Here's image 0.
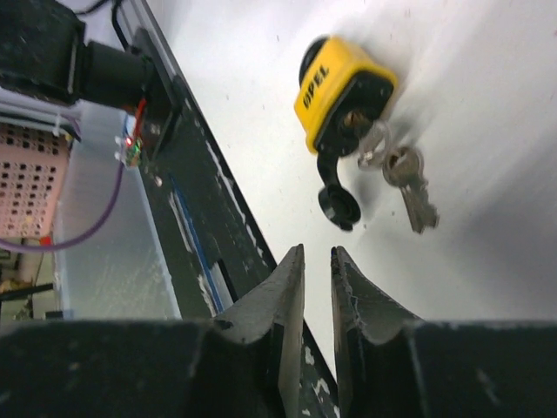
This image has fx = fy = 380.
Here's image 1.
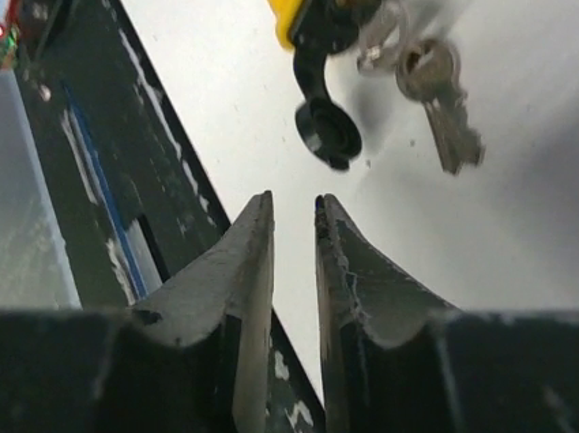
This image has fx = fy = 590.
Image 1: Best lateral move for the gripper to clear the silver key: left.
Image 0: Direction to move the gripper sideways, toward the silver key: right.
